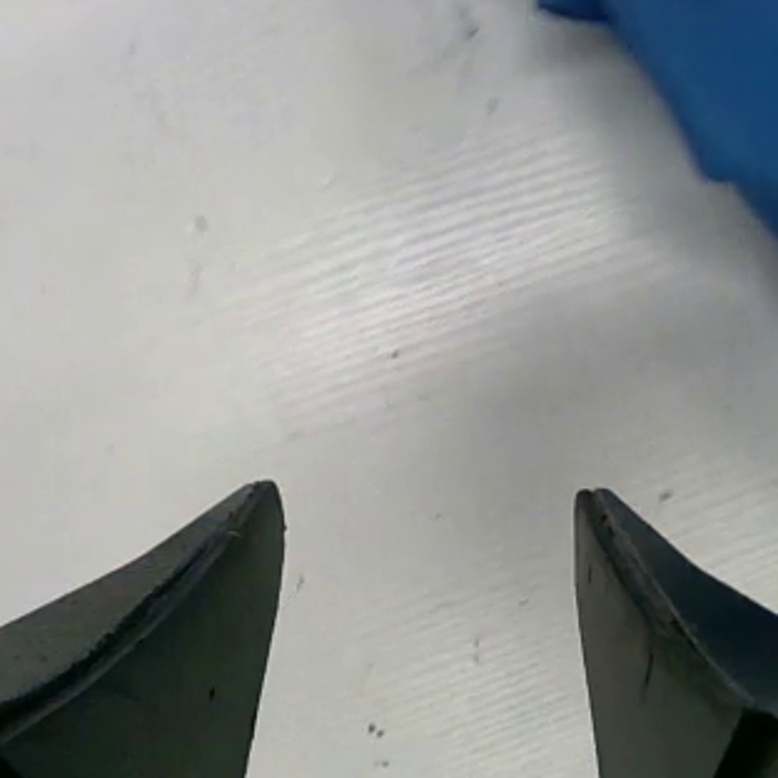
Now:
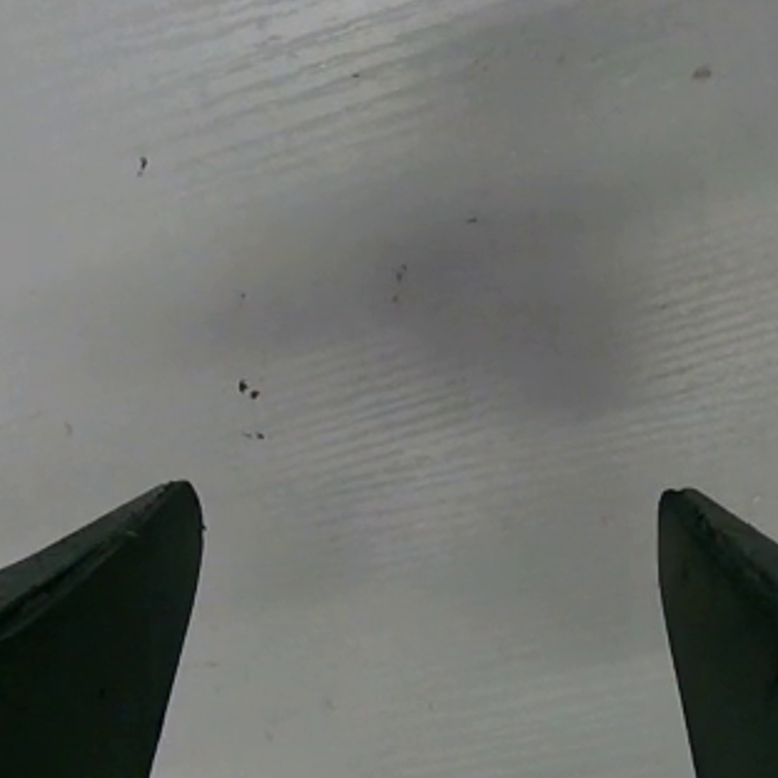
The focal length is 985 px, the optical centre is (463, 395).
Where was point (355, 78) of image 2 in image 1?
[438, 518]
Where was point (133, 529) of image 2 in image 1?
on the gripper
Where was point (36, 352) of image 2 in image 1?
hidden
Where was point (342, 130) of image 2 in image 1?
[432, 551]
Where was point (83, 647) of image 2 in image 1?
on the gripper
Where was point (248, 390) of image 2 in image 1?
[375, 730]
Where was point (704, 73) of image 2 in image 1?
[666, 496]
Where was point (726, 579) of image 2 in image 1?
on the gripper
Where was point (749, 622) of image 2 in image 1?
on the gripper
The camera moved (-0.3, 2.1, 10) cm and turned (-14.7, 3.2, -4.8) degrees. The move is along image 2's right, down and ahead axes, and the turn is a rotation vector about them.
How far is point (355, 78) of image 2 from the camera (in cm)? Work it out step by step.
In image 1: (438, 518)
Lens distortion: small
Corrected for the turn = (438, 518) rotated by (14.7, -3.2, 4.8) degrees = (383, 259)
Shift in y = 259 - 78 = 181 px
Pixels from centre = 259 - 395 = -136 px
Depth = (focal length · move down - pixels from centre · move ahead) / shift = (985 · 2.1 - (-136) · 10) / 181 = (2068.5 - (-1360)) / 181 = 3428.5 / 181 = 18.9 cm
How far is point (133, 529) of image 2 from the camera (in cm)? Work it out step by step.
In image 1: it moves with the camera, so can't triangulate
Depth ≈ 12.0 cm
